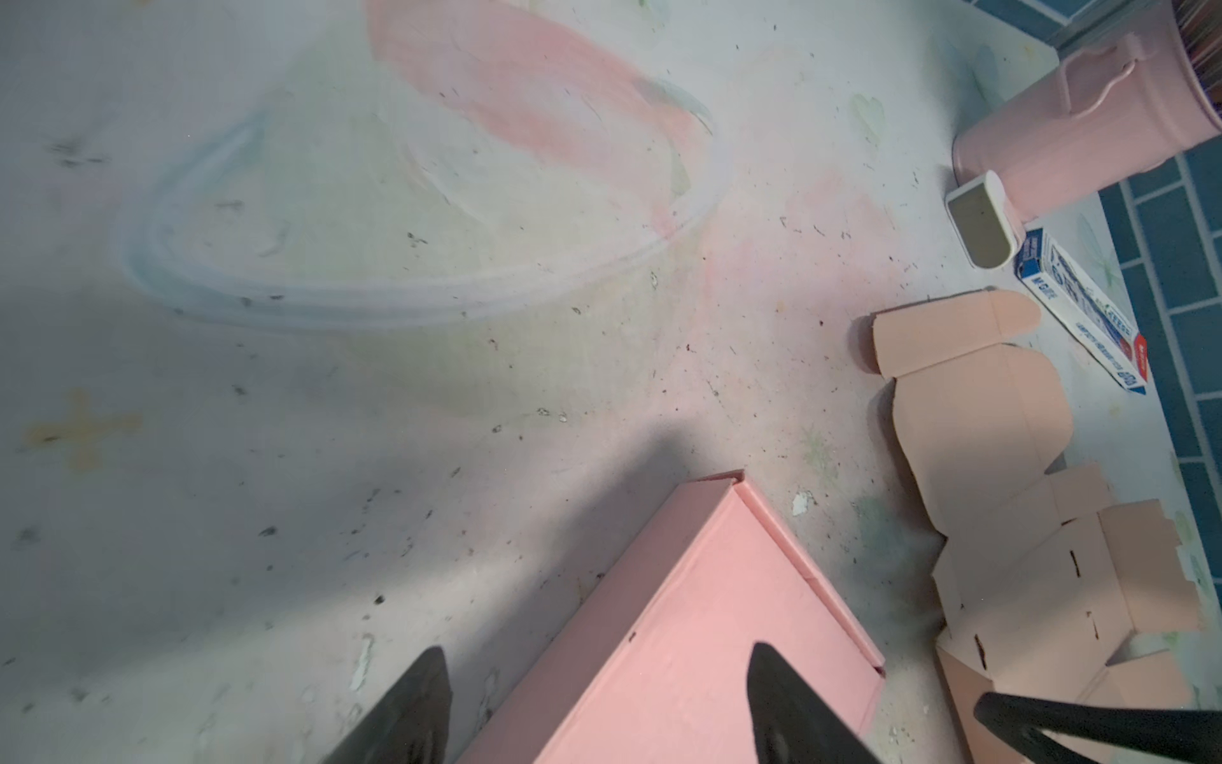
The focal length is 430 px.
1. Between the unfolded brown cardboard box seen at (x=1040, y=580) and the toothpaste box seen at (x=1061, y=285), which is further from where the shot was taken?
the toothpaste box
